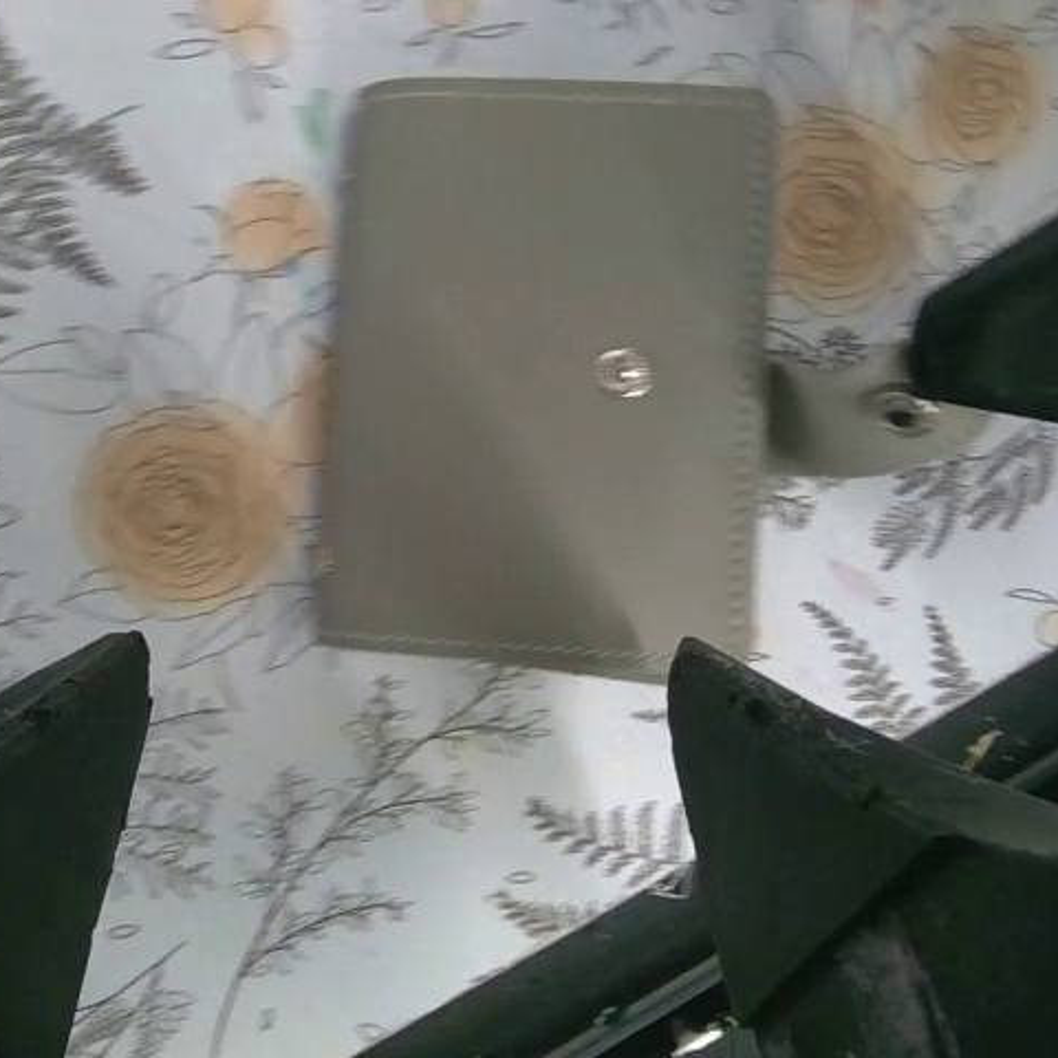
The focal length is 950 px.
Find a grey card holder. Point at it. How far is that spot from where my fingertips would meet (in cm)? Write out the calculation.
Where the fingertips would meet: pixel (400, 659), depth ≈ 14.9 cm
Grey card holder: pixel (549, 362), depth ≈ 17.7 cm
Forward = object depth − fingertip depth = 17.7 − 14.9 = 2.8 cm
Right of the fingertips ≈ 2.7 cm
Down from the fingertips ≈ -5.2 cm
Distance = √(forward² + right² + down²) = √(2.8² + 2.7² + (-5.2)²) = 6.5 cm
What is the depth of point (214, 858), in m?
0.185
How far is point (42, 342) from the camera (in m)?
0.180
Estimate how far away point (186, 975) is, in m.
0.185
